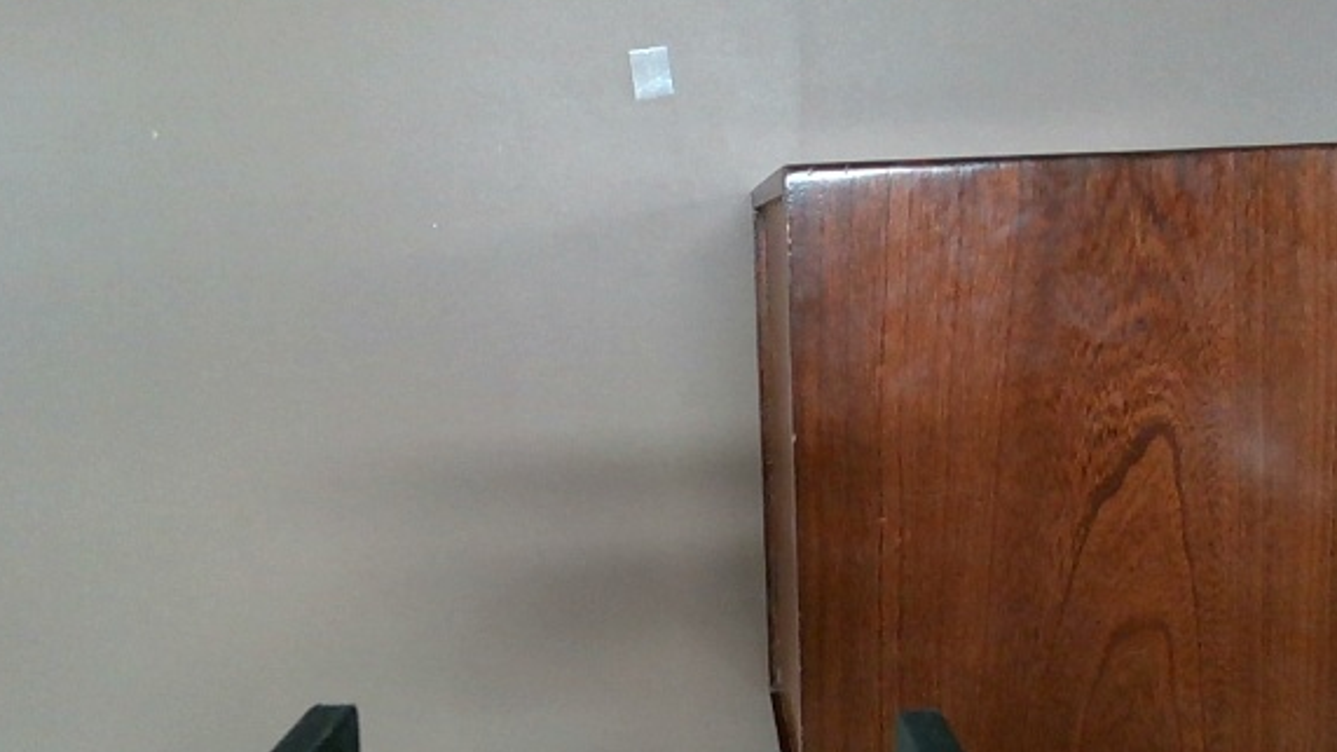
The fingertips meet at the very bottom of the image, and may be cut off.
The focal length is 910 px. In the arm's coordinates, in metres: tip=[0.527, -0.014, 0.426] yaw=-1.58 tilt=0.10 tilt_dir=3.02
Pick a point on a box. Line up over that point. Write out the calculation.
Box: pixel (1078, 518)
Where the gripper would land: (677, 361)
Gap right in the image ≈ 0.176 m
Gap up in the image ≈ -0.039 m
Image right, in the arm's axes = (cos(yaw), sin(yaw)) = (cos(-1.58), sin(-1.58)) = (-0.009, -1.000)
Image up, in the arm's axes = (-sin(yaw), cos(yaw)) = (1.000, -0.009)
Move = gap right * image right + gap up * image up = 0.176 * (-0.009, -1.000) + (-0.039) * (1.000, -0.009) = (-0.041, -0.176) m
New position = tip + move = (0.527, -0.014) + (-0.041, -0.176) = (0.486, -0.190) m
Distance to move = sqrt((-0.041)^2 + (-0.176)^2) = 0.181 m
Already lined up (within 0.02 m)? 0.181 >= 0.02, so no
